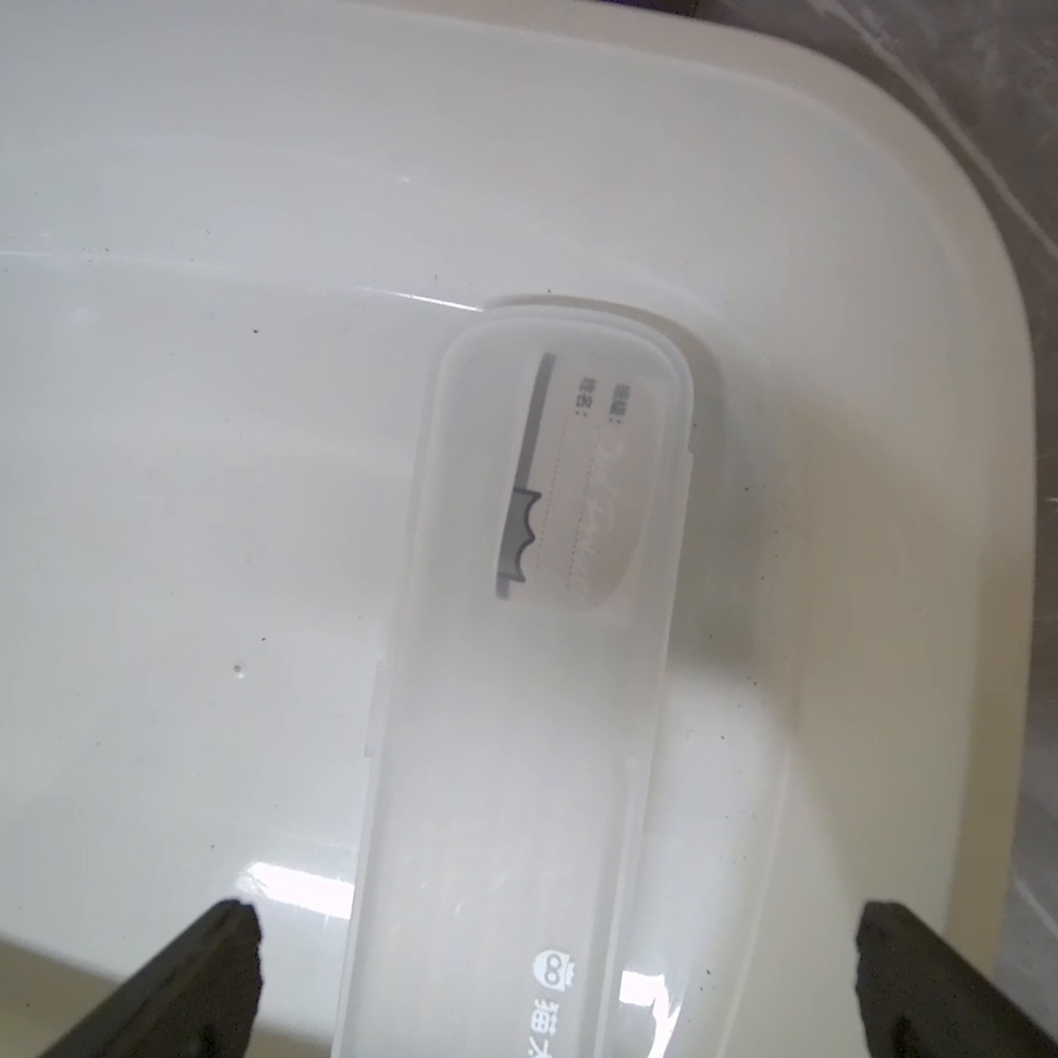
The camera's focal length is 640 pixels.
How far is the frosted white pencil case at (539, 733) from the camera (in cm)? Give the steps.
True size ≈ 7.7 cm
Opposite edges: (375, 708), (653, 751)
Size in pixels = √((653 − 375)² + (751 − 708)²) = 281 px
Depth = focal length × true size / size in pixels = 640 × 7.7 / 281 = 17.5 cm
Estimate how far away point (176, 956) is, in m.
0.082
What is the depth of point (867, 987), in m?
0.097
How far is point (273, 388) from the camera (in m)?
0.195
